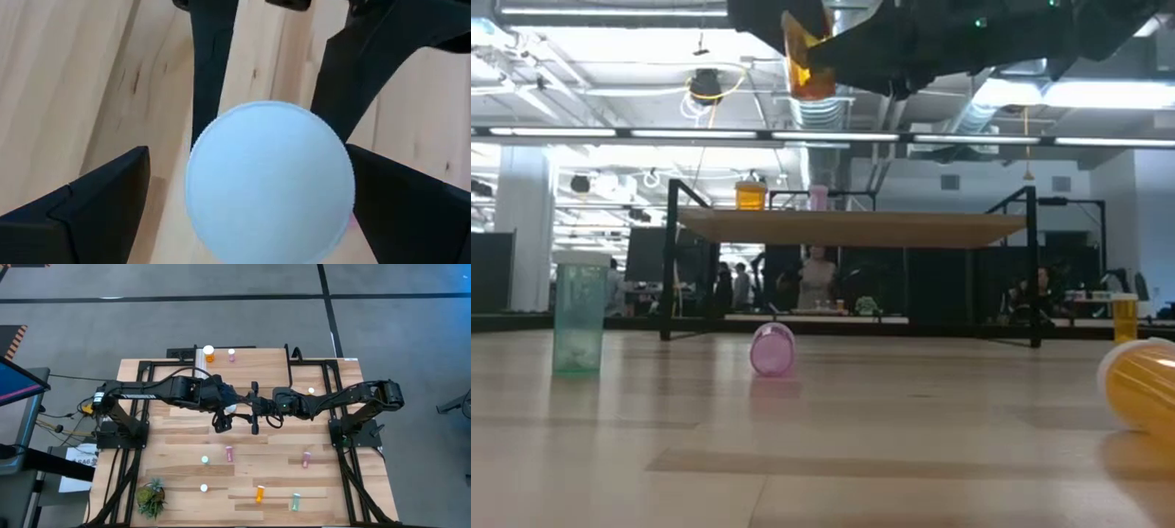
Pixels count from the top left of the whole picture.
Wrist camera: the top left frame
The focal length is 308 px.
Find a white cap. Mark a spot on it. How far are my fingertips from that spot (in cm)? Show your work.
Where the fingertips would meet: at (244, 159), depth ~ 11.0 cm
White cap: at (271, 185), depth ~ 7.9 cm
Forward = object depth - fingertip depth = 7.9 - 11.0 = -3.1 cm
Right of the fingertips ~ 0.4 cm
Down from the fingertips ~ 0.1 cm
Straight-line distance = sqrt(forward**2 + right**2 + down**2) = sqrt((-3.1)**2 + 0.4**2 + 0.1**2) = 3.1 cm
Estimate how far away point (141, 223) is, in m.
0.362
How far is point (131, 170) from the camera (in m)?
0.088
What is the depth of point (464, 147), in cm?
32.8
